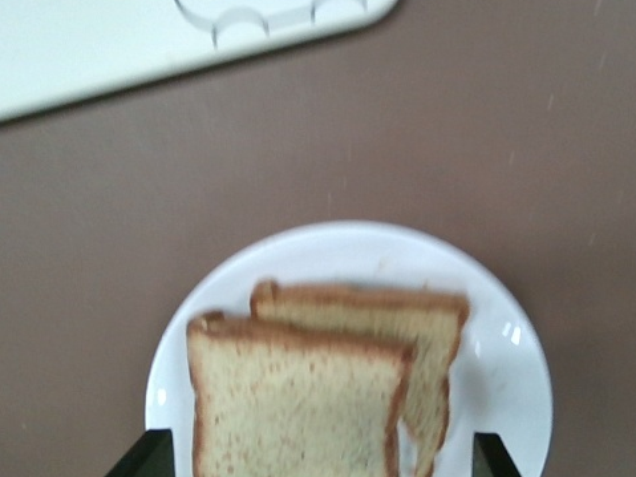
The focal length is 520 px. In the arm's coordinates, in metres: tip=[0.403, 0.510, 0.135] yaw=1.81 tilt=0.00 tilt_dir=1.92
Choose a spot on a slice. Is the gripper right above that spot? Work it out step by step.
Slice: at (298, 405)
Where the gripper would land: (336, 366)
Gap right in the picture ~ -0.018 m
Gap up in the picture ~ -0.019 m
Picture right, in the arm's axes = (cos(yaw), sin(yaw)) = (cos(1.81), sin(1.81)) = (-0.237, 0.972)
Picture up, in the arm's axes = (-sin(yaw), cos(yaw)) = (-0.972, -0.237)
Move = gap right * picture right + gap up * picture up = -0.018 * (-0.237, 0.972) + (-0.019) * (-0.972, -0.237) = (0.023, -0.013) m
New position = tip + move = (0.403, 0.510) + (0.023, -0.013) = (0.426, 0.497) m
Length of the move = sqrt(0.023**2 + (-0.013)**2) = 0.026 m
Lined up (within 0.02 m)? 0.026 >= 0.02, so no
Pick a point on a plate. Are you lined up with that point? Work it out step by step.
Plate: at (498, 372)
Where the gripper would land: (336, 366)
Gap right in the picture ~ 0.090 m
Gap up in the picture ~ -0.020 m
Picture right, in the arm's axes = (cos(yaw), sin(yaw)) = (cos(1.81), sin(1.81)) = (-0.237, 0.972)
Picture up, in the arm's axes = (-sin(yaw), cos(yaw)) = (-0.972, -0.237)
Move = gap right * picture right + gap up * picture up = 0.090 * (-0.237, 0.972) + (-0.020) * (-0.972, -0.237) = (-0.002, 0.092) m
New position = tip + move = (0.403, 0.510) + (-0.002, 0.092) = (0.401, 0.602) m
Length of the move = sqrt((-0.002)**2 + 0.092**2) = 0.092 m
Lined up (within 0.02 m)? 0.092 >= 0.02, so no
